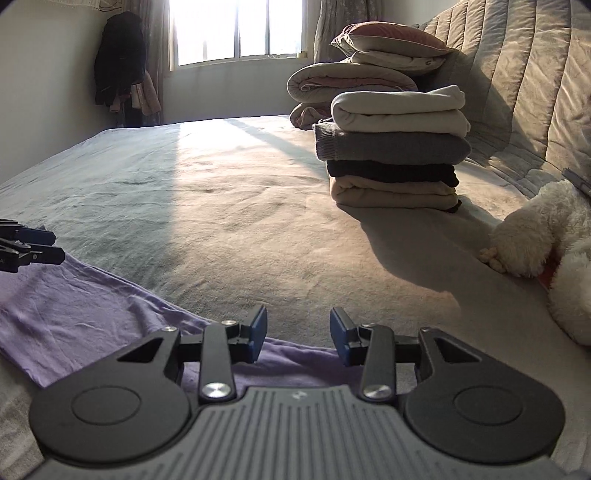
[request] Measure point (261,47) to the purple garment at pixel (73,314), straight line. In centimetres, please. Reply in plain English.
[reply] The purple garment at pixel (73,314) lies at a distance from point (261,47) of about 280.0cm.
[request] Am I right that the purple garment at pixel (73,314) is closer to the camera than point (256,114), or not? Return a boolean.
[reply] True
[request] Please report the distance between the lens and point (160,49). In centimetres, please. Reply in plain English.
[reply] Point (160,49) sits 194.6cm from the camera.
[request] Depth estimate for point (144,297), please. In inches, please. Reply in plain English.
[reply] The range from the camera to point (144,297) is 7.9in.
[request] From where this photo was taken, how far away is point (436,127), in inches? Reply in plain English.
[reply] Seen from the camera, point (436,127) lies at a depth of 11.2in.
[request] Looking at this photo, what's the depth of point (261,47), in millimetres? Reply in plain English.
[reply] Point (261,47) sits 2149mm from the camera.
